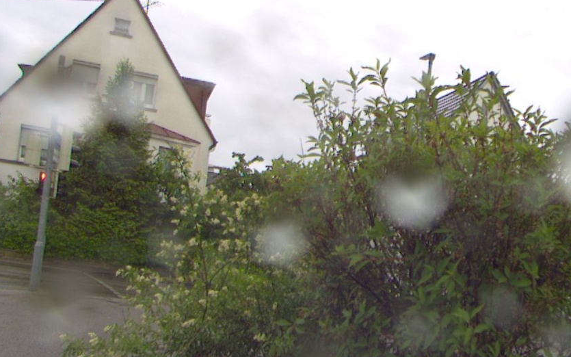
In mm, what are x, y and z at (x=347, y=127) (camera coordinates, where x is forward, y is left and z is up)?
(2695, -250, 190)

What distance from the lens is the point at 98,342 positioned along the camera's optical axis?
7661 millimetres

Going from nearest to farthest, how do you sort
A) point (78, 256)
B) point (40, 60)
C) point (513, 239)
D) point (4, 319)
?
point (513, 239)
point (4, 319)
point (78, 256)
point (40, 60)

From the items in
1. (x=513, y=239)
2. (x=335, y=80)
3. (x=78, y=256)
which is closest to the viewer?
(x=513, y=239)

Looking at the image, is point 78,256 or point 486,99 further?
point 78,256

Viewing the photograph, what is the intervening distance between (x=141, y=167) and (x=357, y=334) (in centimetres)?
2450

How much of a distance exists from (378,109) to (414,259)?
616 millimetres

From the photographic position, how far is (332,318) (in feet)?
9.09

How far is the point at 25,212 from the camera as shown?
971 inches

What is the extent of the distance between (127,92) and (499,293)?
25188 mm

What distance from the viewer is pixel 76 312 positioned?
399 inches

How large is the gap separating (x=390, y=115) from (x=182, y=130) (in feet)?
88.1

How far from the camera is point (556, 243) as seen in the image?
6.49 feet

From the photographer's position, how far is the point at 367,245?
8.37 ft

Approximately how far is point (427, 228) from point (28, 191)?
82.3ft

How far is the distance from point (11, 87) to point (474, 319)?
28125mm

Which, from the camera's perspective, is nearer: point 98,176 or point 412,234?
point 412,234

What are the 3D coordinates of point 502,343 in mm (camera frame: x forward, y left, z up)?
(2105, -708, -515)

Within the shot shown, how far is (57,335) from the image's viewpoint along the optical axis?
25.6 ft

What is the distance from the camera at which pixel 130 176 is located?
85.2 feet

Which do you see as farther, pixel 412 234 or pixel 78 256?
pixel 78 256

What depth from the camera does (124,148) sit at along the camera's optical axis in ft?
85.0

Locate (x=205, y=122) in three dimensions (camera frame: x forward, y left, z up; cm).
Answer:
(2912, 328, 220)
